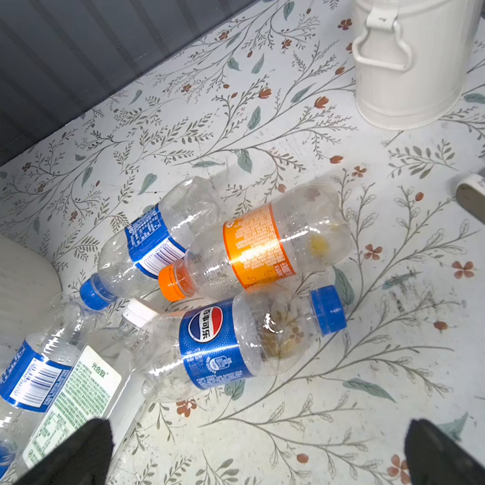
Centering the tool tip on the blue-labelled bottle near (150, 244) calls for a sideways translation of 0.091 m to the left.
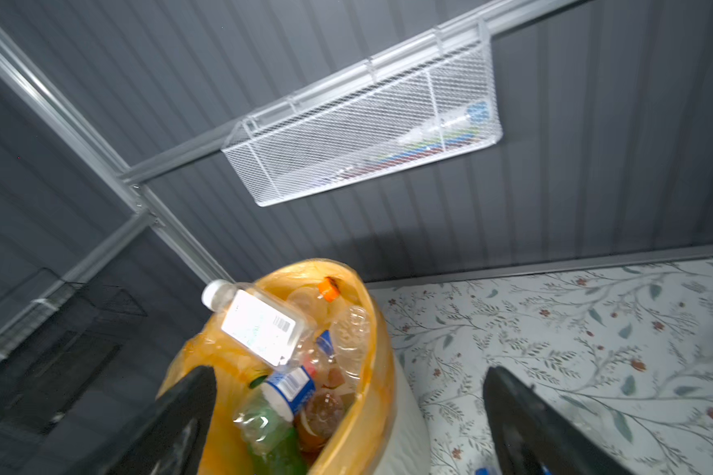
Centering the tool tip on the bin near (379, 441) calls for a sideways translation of 0.028 m to the right.
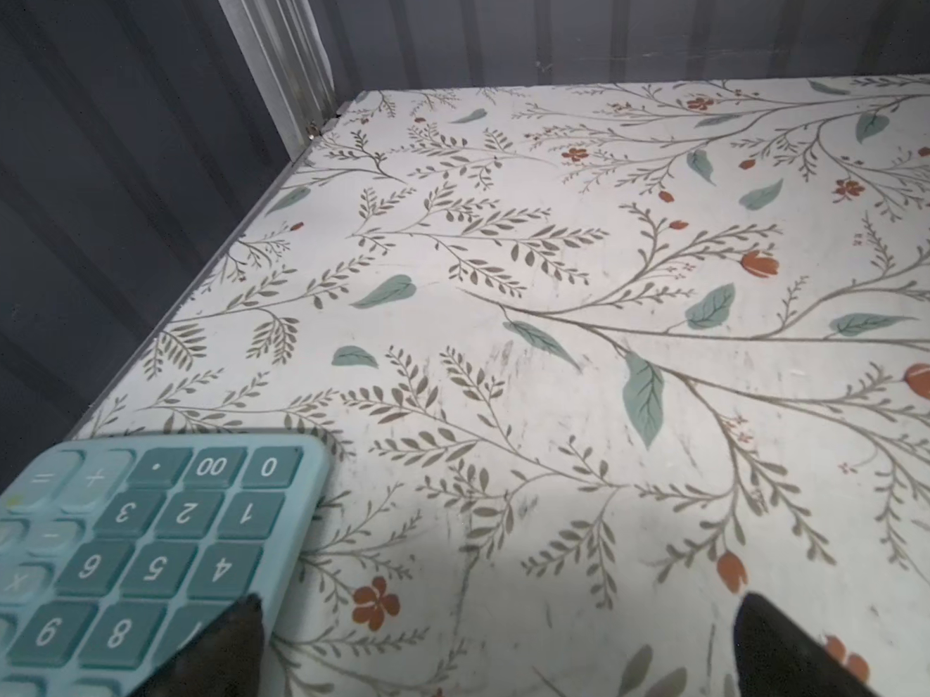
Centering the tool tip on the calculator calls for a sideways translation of 0.113 m to the left.
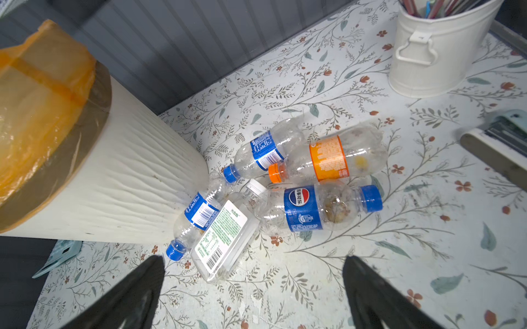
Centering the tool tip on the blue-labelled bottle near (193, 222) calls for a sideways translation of 0.099 m to the left.
